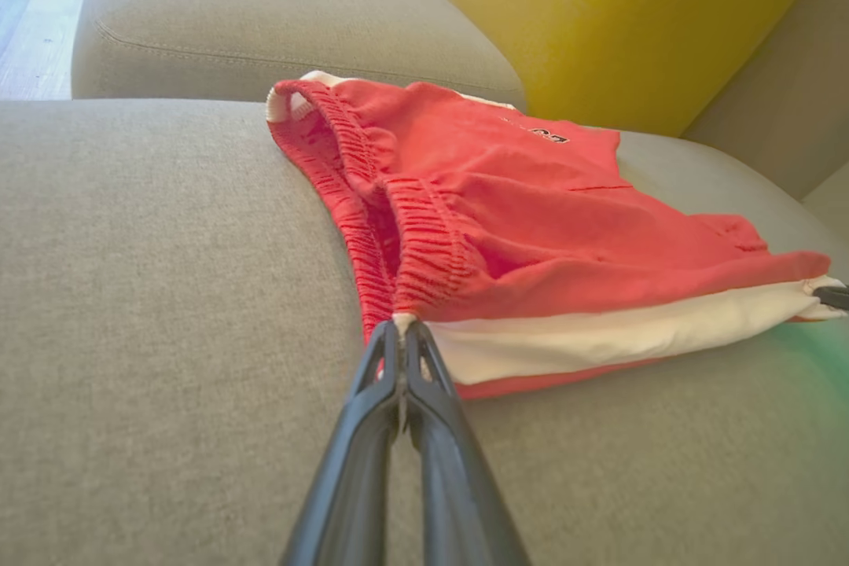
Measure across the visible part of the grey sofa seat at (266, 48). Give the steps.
True size ≈ 52.6 cm
Edge pixels: (75, 44), (500, 55)
Size in pixels = √((500 − 75)² + (55 − 44)²) = 425 px
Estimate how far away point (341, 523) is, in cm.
5.6
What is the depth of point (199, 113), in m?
0.229
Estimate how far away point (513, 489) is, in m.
0.133
